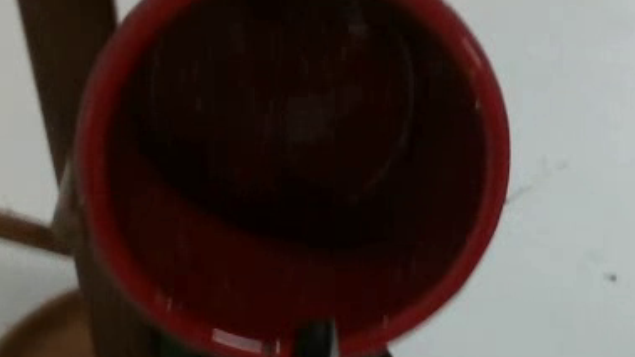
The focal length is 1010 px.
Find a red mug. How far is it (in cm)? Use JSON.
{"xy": [294, 133], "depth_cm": 31.4}
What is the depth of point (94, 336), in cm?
35.8
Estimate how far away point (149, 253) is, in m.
0.251
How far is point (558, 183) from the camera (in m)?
0.562
